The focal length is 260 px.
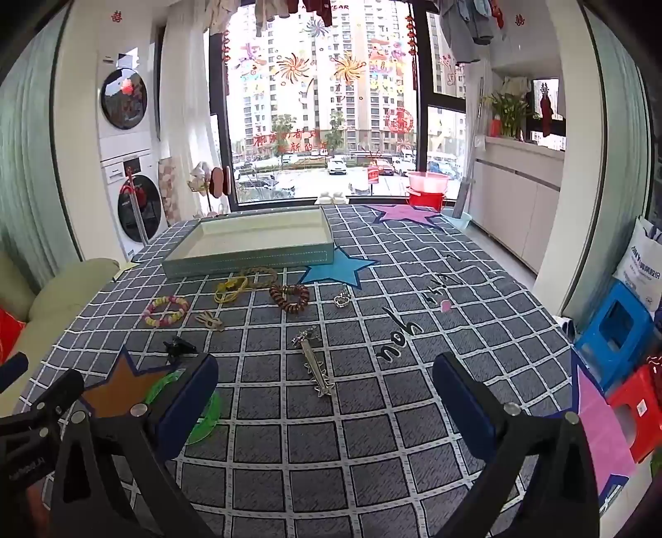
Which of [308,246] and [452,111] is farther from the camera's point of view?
[452,111]

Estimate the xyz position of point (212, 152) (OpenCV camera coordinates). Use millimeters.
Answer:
(-967, -1126, 1851)

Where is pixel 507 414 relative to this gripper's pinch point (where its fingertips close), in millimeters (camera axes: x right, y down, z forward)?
(56, 5, -73)

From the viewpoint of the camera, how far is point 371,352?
24.3 centimetres

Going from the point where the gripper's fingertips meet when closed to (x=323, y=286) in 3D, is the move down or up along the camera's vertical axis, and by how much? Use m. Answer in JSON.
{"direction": "up", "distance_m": 0.032}

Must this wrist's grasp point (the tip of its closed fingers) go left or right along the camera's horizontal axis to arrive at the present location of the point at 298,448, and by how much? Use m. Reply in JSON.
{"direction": "left", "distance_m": 0.020}

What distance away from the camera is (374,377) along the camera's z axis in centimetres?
21.6

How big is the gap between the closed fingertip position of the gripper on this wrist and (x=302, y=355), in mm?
121

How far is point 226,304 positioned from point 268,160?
6.952 ft

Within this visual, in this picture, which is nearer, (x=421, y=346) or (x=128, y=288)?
(x=421, y=346)

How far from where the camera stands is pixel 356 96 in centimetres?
174.3

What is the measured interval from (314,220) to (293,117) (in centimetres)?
184.5

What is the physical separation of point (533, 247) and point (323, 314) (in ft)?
5.506

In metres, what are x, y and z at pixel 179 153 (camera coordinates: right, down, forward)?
(-1.242, -1.107, 1.724)

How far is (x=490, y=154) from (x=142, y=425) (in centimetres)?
232.6

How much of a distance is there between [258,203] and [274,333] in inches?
86.66

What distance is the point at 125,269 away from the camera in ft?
1.417

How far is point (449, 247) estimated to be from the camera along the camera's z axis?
0.440 metres

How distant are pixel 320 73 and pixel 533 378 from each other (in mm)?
2386

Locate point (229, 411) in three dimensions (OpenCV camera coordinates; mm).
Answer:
(-81, 110, 187)

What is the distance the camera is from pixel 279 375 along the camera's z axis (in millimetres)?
222

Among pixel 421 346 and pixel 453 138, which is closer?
pixel 421 346

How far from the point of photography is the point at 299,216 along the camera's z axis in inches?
21.72

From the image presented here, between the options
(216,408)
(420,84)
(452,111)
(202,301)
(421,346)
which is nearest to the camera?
(216,408)

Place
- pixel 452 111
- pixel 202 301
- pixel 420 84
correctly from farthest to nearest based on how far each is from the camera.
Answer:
pixel 452 111 → pixel 420 84 → pixel 202 301

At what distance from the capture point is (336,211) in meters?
0.634

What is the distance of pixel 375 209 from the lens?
2.106 ft
